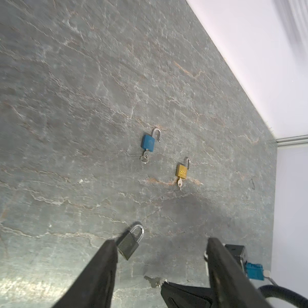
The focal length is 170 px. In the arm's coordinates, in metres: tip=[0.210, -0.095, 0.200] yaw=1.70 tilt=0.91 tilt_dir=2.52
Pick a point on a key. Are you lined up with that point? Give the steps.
Key: at (153, 281)
Spot straight below the gripper: (63, 208)
Error right in the picture ≈ 0.150 m
Error up in the picture ≈ -0.130 m
Picture right, in the arm's axes = (cos(yaw), sin(yaw)) = (cos(1.70), sin(1.70)) = (-0.129, 0.992)
Picture up, in the arm's axes = (-sin(yaw), cos(yaw)) = (-0.992, -0.129)
Move = error right × picture right + error up × picture up = 0.150 × (-0.129, 0.992) + (-0.130) × (-0.992, -0.129) = (0.110, 0.166) m
Target = tip + move = (0.210, -0.095) + (0.110, 0.166) = (0.320, 0.071) m
Distance to move = √(0.110² + 0.166²) = 0.199 m
Lined up (within 0.02 m)? 0.199 ≥ 0.02, so no
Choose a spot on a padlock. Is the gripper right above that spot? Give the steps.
Padlock: at (130, 242)
Spot straight below the gripper: (63, 208)
Error right in the picture ≈ 0.098 m
Error up in the picture ≈ -0.057 m
Picture right, in the arm's axes = (cos(yaw), sin(yaw)) = (cos(1.70), sin(1.70)) = (-0.129, 0.992)
Picture up, in the arm's axes = (-sin(yaw), cos(yaw)) = (-0.992, -0.129)
Move = error right × picture right + error up × picture up = 0.098 × (-0.129, 0.992) + (-0.057) × (-0.992, -0.129) = (0.044, 0.105) m
Target = tip + move = (0.210, -0.095) + (0.044, 0.105) = (0.254, 0.010) m
Distance to move = √(0.044² + 0.105²) = 0.114 m
Lined up (within 0.02 m)? 0.114 ≥ 0.02, so no
